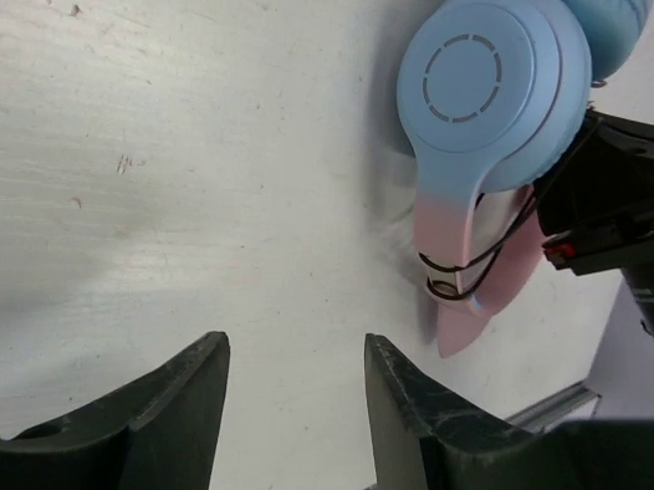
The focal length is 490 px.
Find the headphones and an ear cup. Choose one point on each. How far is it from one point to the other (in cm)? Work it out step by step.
Headphones: at (500, 70), depth ~ 19.2 cm
Ear cup: at (611, 14), depth ~ 20.3 cm
Difference across the image ~ 5.9 cm
Depth difference = 20.3 - 19.2 = 1.1 cm
Total distance = sqrt(difference across the image**2 + depth difference**2) = sqrt(5.9**2 + 1.1**2) = 6.0 cm
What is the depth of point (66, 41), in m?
0.14
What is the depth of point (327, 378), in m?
0.28
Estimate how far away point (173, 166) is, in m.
0.17
